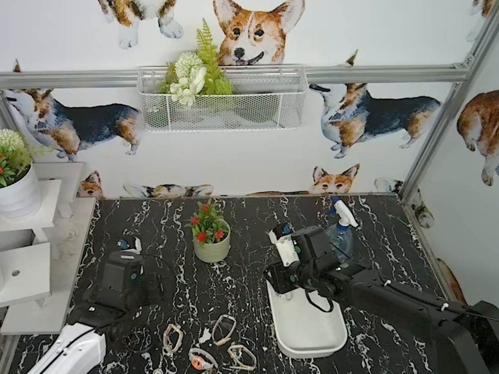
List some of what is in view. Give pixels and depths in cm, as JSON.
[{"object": "orange white watch", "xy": [200, 360], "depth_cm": 86.8}, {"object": "beige watch", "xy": [223, 329], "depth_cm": 94.8}, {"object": "beige watch", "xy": [166, 344], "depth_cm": 91.5}, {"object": "white stepped shelf", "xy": [59, 184], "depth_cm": 95.9}, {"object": "small green pot red flowers", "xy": [211, 231], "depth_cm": 100.2}]
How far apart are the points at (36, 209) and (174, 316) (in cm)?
42.4
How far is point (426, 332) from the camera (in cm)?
51.6
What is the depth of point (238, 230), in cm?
116.1
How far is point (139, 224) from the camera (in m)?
1.180
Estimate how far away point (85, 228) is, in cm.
115.1
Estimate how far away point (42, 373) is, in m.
0.488
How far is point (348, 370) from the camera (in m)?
0.880
